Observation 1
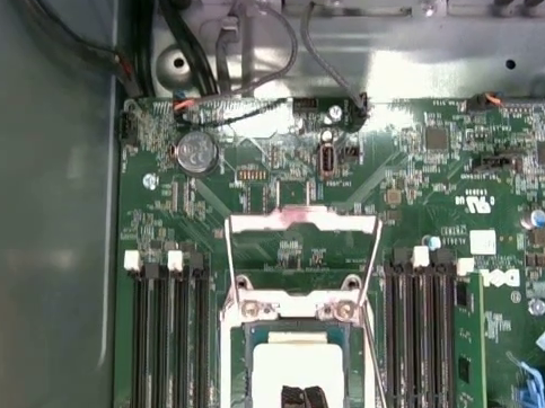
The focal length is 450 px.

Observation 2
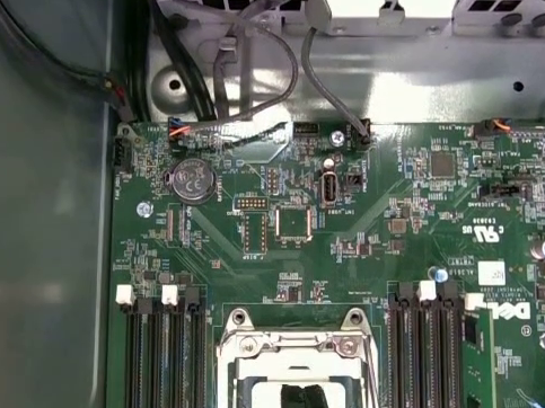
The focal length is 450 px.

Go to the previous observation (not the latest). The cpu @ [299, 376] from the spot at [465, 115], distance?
Approximately 16 centimetres
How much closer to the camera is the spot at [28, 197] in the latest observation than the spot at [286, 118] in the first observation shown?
8 centimetres
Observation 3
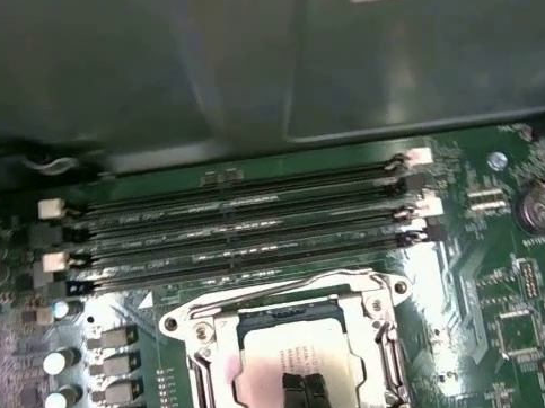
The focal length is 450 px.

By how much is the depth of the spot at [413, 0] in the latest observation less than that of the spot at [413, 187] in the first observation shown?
13 centimetres
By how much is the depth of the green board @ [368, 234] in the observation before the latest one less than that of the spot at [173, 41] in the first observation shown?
4 centimetres
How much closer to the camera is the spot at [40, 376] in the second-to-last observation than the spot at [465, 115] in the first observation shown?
7 centimetres
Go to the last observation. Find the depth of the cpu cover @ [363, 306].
Approximately 17 centimetres
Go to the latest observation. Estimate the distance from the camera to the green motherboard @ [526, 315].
Approximately 18 centimetres
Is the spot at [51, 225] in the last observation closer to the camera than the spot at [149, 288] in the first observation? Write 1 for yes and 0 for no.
1
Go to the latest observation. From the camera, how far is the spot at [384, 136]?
Approximately 19 centimetres
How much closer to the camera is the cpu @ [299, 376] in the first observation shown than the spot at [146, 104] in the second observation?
3 centimetres
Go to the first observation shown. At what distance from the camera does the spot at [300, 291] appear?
Approximately 22 centimetres
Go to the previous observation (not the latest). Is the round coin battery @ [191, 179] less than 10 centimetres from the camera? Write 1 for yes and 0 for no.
0
